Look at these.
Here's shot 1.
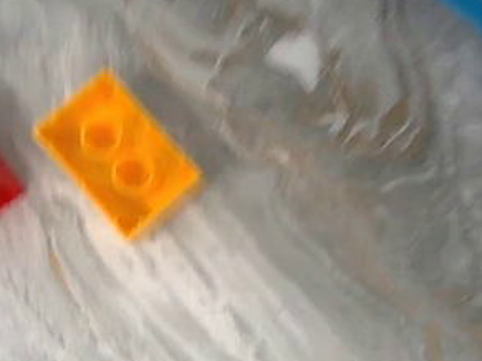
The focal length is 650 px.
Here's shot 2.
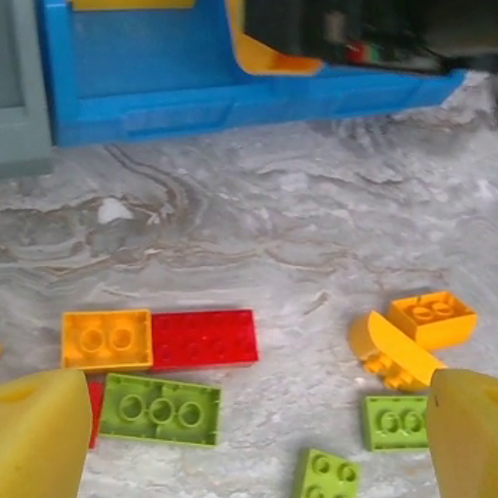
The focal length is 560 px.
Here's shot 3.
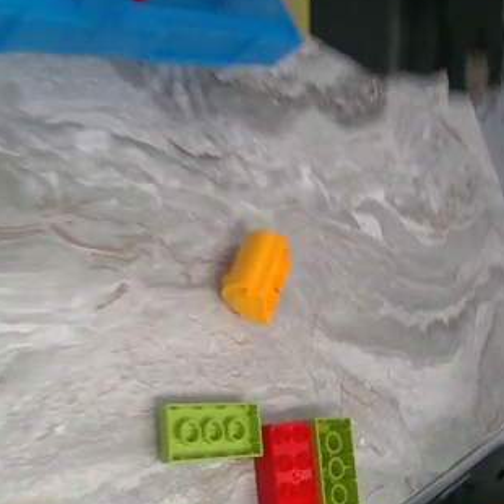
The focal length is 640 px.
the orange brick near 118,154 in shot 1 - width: 1.2in
